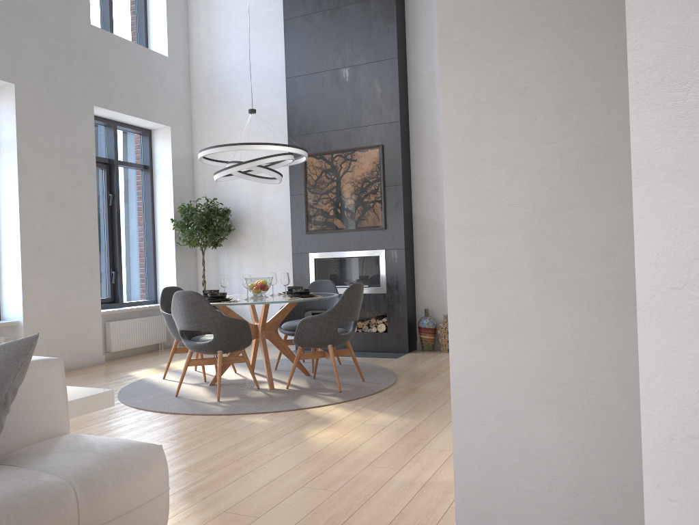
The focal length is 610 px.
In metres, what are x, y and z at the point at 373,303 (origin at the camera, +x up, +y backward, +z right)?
(-0.48, -7.15, 0.29)

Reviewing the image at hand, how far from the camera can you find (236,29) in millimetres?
8289

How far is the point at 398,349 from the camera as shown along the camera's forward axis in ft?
23.0

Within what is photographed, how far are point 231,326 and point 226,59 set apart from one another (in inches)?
193

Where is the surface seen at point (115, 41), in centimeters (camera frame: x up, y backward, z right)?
(269, -738, -285)

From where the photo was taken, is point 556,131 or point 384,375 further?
point 384,375

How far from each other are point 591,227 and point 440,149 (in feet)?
17.3

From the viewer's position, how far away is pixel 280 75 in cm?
801

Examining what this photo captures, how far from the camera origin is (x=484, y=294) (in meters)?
2.12

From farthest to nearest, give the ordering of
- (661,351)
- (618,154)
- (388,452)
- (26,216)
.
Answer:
(26,216)
(388,452)
(618,154)
(661,351)

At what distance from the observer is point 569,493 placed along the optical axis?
201 cm

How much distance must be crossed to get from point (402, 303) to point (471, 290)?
16.0ft

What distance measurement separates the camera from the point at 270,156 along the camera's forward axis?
5.29 meters

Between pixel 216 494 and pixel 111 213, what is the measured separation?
5773 mm

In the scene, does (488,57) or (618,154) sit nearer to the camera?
(618,154)

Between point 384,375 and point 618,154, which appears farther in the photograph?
point 384,375

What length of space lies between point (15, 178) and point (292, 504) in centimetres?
506

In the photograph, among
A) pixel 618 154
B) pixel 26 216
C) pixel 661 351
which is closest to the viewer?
pixel 661 351

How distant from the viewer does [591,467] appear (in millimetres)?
1979

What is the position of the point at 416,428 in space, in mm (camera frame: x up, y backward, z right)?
(-1051, -3826, 421)

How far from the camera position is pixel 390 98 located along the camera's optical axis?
7024 mm

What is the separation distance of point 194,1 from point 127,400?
606 cm

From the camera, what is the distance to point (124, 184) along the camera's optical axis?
317 inches
